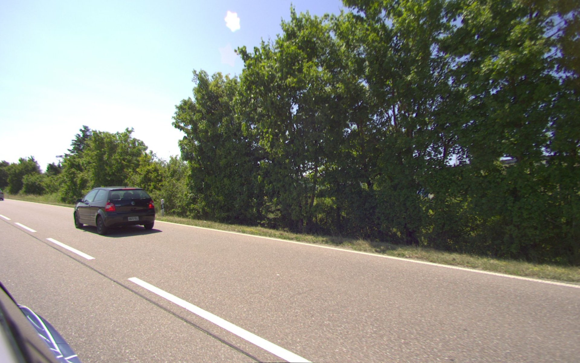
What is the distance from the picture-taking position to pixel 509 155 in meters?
6.91

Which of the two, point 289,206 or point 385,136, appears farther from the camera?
point 289,206

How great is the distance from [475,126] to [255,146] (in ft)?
27.3

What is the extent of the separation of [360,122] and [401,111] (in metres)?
1.37

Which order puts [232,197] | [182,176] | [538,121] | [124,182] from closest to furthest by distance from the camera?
1. [538,121]
2. [232,197]
3. [182,176]
4. [124,182]

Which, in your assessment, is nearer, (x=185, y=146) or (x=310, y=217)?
(x=310, y=217)

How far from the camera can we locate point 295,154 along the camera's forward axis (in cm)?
1018

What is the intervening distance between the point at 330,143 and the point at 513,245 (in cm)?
506

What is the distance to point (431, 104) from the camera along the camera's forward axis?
24.5ft

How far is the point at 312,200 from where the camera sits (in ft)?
32.9

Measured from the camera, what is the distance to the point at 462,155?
7578mm

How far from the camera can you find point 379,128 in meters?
10.5

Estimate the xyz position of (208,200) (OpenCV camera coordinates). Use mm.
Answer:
(-3673, 937, 14360)

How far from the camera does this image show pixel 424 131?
807cm

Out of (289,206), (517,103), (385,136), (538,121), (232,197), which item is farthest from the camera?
(232,197)

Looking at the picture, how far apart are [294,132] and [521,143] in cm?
581

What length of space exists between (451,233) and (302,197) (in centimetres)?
459

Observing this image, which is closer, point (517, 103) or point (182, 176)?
point (517, 103)

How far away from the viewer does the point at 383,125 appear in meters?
9.58

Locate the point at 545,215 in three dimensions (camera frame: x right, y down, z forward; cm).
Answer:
(538, 71, 624)

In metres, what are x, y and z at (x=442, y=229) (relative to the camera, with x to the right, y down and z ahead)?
(4.16, 1.26, 8.01)

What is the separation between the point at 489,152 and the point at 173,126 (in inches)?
548

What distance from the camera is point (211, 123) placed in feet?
45.5
